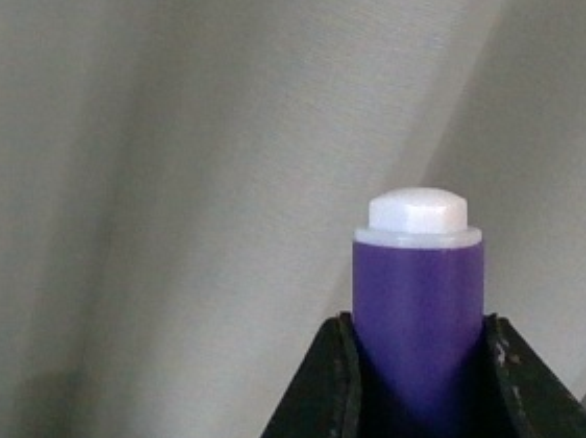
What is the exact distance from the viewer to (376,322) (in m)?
0.090

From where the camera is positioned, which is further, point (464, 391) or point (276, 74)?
point (276, 74)

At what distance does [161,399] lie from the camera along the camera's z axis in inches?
14.54

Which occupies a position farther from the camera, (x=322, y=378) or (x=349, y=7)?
(x=349, y=7)

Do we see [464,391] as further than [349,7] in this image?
No

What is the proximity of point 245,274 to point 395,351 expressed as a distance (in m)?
0.235

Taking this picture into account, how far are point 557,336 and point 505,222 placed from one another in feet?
0.219

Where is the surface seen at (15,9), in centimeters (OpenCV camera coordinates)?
(-7.8, -5.9, 23.4)

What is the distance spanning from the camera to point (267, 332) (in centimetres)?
33.6

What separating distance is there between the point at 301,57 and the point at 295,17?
0.043 feet

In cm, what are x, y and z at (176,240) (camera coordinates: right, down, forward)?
(-4.5, 0.8, 33.0)

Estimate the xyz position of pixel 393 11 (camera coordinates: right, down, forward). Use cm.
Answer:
(3.2, -6.5, 25.7)

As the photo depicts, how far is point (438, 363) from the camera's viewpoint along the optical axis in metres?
0.088

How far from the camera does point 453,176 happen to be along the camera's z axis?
37.3cm

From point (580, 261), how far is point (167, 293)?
187 mm

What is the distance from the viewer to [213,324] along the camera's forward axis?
0.339 m

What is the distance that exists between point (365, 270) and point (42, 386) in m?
0.315

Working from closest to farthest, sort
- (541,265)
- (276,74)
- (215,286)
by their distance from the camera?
(276,74) → (215,286) → (541,265)

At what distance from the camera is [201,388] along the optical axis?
0.361 m

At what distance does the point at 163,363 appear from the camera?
14.12 inches

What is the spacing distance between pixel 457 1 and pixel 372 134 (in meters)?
0.053

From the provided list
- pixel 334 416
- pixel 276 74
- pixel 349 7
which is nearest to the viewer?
pixel 334 416

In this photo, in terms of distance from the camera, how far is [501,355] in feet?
0.292
